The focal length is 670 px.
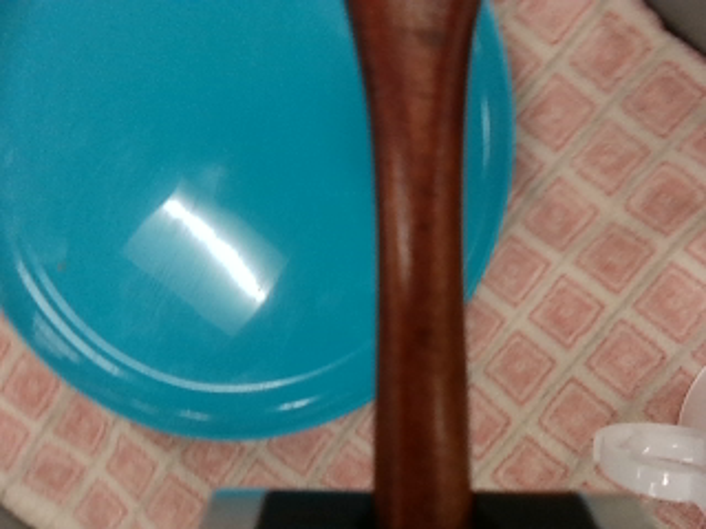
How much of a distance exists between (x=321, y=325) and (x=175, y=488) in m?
0.080

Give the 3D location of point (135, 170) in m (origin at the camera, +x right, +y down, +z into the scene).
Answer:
(-0.074, -0.030, 0.219)

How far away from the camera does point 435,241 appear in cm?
8.4

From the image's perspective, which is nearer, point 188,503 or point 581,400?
point 581,400

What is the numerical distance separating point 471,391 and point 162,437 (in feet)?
0.354

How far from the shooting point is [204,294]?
8.74 inches

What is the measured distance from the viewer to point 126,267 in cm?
22.4

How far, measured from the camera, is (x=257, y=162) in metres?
0.214

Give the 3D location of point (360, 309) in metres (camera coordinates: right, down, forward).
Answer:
(-0.001, 0.015, 0.216)

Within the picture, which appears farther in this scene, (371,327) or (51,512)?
(51,512)

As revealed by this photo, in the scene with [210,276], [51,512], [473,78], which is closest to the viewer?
[473,78]

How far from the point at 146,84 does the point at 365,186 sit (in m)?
0.077

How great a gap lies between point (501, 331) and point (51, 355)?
0.149 metres

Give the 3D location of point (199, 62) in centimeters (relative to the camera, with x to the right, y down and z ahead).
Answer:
(-5.2, -6.3, 21.3)

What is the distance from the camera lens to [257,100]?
0.212m

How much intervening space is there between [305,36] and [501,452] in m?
0.143

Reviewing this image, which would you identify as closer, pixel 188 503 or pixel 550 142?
pixel 550 142

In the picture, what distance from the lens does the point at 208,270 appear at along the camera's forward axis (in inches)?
8.69

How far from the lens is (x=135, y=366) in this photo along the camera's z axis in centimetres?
22.7

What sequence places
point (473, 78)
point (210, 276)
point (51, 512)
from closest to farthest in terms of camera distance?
1. point (473, 78)
2. point (210, 276)
3. point (51, 512)

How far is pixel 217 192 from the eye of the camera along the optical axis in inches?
8.55

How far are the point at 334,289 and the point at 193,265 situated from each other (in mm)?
47

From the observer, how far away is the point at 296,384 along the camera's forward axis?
0.725 feet
